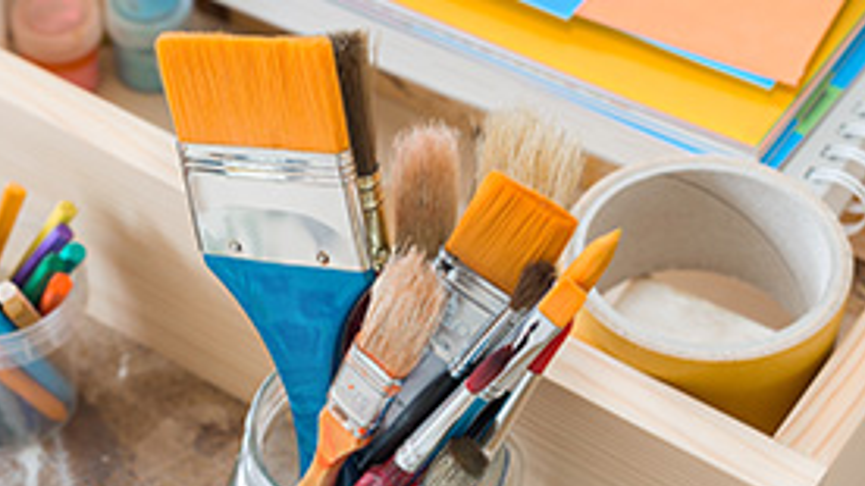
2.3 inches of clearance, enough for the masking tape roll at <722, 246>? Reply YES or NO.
NO.
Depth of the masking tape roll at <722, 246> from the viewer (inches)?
That's 30.9 inches.
